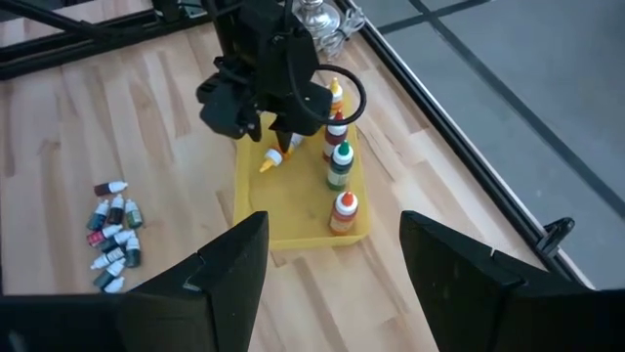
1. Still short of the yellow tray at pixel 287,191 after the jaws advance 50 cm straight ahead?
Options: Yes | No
No
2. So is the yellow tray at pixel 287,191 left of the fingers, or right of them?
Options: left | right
left
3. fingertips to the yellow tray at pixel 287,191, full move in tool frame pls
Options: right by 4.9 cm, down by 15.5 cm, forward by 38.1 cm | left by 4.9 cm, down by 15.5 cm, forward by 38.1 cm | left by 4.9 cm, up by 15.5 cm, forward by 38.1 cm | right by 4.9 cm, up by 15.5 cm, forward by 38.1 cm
left by 4.9 cm, down by 15.5 cm, forward by 38.1 cm
